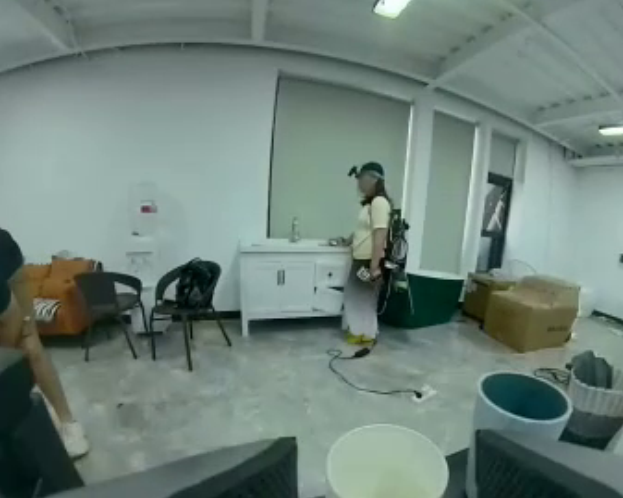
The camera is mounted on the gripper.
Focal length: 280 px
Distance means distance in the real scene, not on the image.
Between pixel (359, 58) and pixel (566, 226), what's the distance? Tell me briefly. It's about 4.02 meters.
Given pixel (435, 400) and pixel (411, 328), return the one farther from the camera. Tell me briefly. pixel (411, 328)
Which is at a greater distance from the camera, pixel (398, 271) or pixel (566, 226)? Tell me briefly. Pixel (566, 226), it's more distant.
